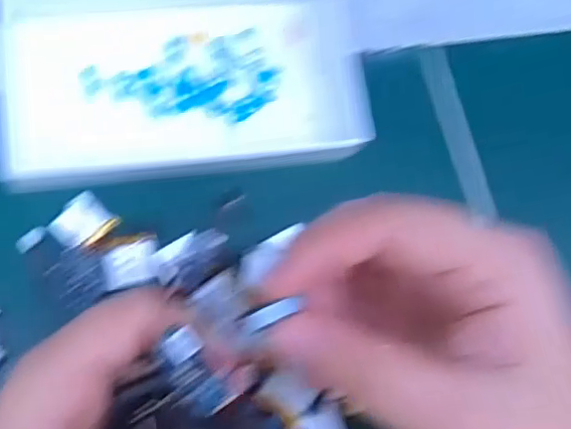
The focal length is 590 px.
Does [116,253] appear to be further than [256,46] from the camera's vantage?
No

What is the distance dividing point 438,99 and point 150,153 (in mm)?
165

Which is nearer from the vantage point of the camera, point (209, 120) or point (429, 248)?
point (429, 248)

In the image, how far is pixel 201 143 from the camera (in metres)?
0.303

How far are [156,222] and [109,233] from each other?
2.4 cm

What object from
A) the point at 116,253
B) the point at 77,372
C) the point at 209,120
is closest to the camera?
the point at 77,372

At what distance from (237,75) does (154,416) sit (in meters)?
0.191

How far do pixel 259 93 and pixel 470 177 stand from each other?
0.392 ft

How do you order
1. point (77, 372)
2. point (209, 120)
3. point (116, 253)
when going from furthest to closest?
point (209, 120) > point (116, 253) > point (77, 372)

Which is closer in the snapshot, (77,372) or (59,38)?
(77,372)

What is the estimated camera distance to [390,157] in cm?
34.9

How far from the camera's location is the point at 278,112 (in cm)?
31.5

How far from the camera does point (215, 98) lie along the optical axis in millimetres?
311

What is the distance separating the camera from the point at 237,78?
0.315 meters

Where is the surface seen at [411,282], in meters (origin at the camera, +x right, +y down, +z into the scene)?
(0.033, 0.018, 0.176)

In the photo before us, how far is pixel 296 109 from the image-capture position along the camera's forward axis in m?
0.316

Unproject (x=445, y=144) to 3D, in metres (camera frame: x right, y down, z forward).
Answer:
(0.084, -0.039, 0.344)

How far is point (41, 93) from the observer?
11.00 inches

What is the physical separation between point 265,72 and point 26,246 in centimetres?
15.6

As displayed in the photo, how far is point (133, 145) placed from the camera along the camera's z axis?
29.2 centimetres

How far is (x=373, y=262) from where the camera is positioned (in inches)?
6.90

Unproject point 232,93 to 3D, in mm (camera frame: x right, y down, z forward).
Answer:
(-29, -65, 313)

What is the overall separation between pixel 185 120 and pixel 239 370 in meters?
0.160
